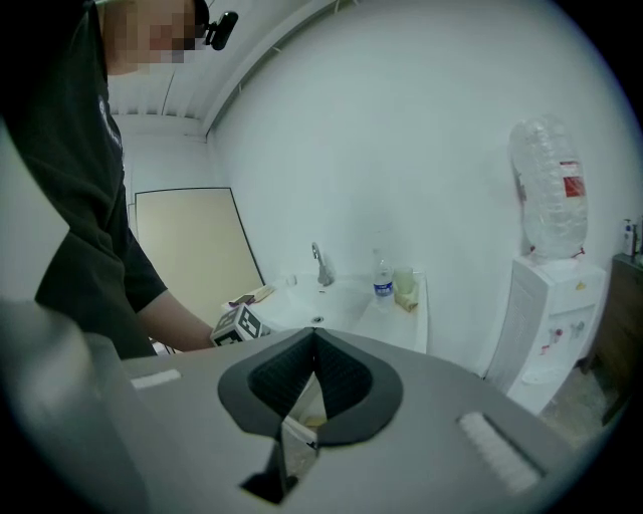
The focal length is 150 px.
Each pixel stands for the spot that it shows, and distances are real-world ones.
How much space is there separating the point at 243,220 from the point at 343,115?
119.6 centimetres

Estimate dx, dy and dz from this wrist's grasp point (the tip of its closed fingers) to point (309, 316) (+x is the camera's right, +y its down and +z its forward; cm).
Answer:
(-4.9, 29.9, 70.1)

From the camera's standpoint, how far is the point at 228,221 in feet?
4.286

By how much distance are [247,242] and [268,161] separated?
30.93 inches

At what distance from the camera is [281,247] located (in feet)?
3.715

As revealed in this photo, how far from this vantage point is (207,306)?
3.373 feet

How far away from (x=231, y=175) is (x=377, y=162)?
1.404 meters

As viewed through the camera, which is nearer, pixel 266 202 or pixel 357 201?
pixel 357 201

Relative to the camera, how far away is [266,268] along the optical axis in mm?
1332

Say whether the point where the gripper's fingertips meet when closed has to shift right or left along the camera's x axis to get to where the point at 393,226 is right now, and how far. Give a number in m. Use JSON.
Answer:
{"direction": "right", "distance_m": 0.347}

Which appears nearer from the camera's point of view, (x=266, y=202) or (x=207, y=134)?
(x=266, y=202)

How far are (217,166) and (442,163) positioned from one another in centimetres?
207.6

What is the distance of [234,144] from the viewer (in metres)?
1.180

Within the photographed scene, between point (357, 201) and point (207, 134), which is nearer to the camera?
point (357, 201)

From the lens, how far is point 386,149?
574mm

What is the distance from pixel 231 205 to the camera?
1352 millimetres

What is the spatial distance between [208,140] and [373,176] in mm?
2139

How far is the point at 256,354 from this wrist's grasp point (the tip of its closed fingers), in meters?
0.048

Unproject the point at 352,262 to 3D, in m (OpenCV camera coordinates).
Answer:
(0.178, 0.049, 0.826)

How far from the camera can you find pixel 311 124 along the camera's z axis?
73.1cm

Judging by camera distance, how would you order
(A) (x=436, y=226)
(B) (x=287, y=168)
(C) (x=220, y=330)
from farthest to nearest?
(B) (x=287, y=168) > (A) (x=436, y=226) > (C) (x=220, y=330)

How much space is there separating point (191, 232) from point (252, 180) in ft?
2.233

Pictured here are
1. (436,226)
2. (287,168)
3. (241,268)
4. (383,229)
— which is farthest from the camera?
(241,268)

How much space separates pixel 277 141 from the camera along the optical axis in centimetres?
89.5

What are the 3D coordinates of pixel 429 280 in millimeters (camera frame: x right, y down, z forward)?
(512, 126, 614)

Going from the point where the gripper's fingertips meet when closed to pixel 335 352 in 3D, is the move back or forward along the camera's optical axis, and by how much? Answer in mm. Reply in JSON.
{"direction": "back", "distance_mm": 28}

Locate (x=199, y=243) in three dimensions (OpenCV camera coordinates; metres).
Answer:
(-1.011, -0.086, 1.077)
